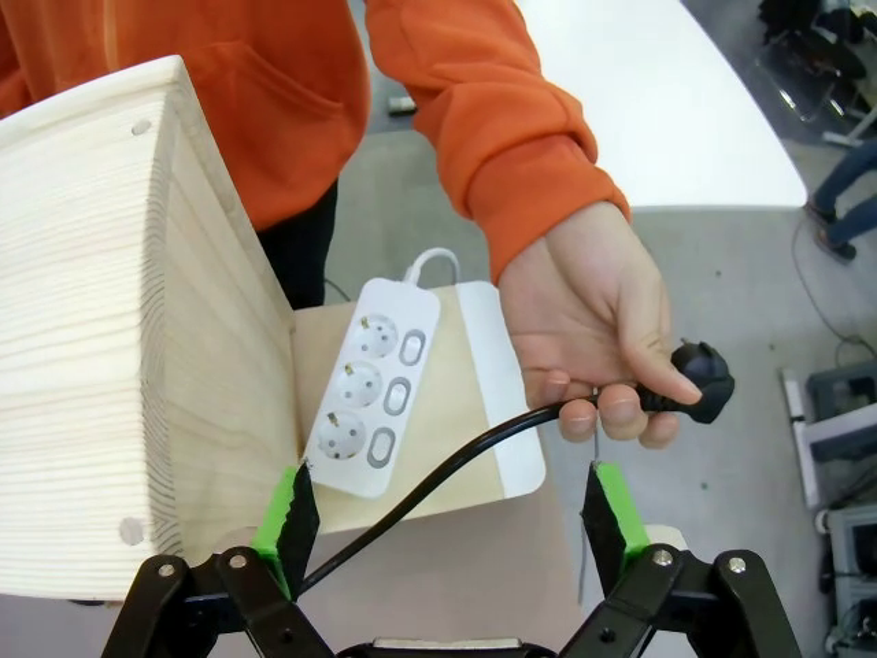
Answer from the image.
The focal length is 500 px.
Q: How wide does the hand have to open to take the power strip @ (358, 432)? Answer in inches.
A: 2.7 in
